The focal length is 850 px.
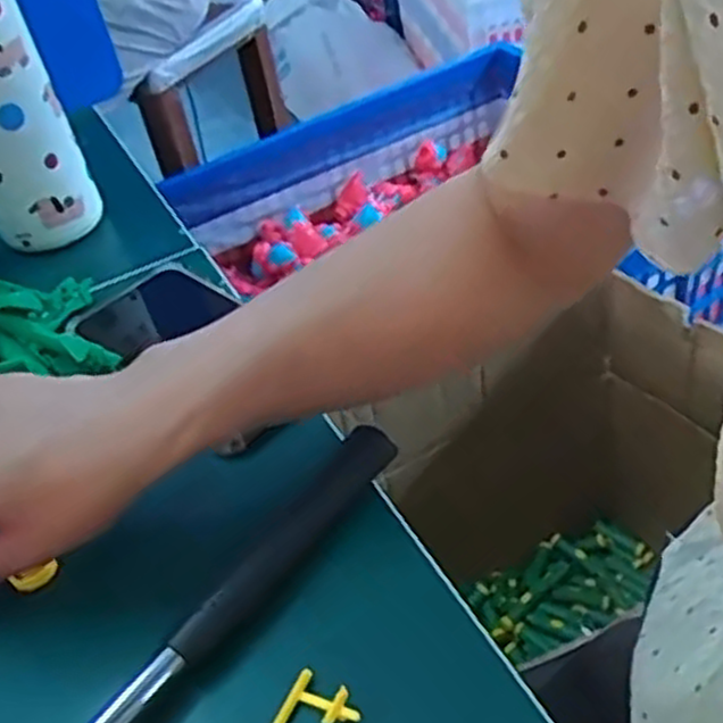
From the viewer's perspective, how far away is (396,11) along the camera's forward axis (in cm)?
245.2

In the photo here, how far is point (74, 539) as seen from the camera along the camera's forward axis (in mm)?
328

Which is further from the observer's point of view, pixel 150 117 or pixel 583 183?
pixel 150 117

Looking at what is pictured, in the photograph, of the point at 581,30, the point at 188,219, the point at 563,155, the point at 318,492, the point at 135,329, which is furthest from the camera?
the point at 188,219

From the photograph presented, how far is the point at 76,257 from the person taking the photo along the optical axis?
1.907 ft

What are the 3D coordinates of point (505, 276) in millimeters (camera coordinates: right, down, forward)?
(59, -34, 347)

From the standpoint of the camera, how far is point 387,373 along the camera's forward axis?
0.348 metres

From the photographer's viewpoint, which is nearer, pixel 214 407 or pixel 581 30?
pixel 581 30

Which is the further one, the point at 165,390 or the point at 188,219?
the point at 188,219

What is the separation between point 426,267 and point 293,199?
3.474 feet

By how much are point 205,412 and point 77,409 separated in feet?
0.160

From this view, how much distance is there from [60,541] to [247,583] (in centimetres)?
7.2

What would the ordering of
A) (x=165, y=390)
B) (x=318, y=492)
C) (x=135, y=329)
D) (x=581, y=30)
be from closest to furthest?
1. (x=581, y=30)
2. (x=165, y=390)
3. (x=318, y=492)
4. (x=135, y=329)

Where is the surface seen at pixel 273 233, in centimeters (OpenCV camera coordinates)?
(-13.7, -19.9, 135.3)

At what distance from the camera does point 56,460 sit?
30.8cm

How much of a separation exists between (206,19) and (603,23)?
1.166m

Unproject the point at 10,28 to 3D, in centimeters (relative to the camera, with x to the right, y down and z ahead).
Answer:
(-20.0, -18.9, 50.3)

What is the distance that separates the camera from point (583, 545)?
1115 mm

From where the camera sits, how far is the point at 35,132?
53.0cm

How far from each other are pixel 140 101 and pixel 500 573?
0.838 m

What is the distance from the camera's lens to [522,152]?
0.287 metres

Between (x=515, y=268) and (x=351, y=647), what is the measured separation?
6.38 inches

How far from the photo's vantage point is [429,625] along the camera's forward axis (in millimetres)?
309
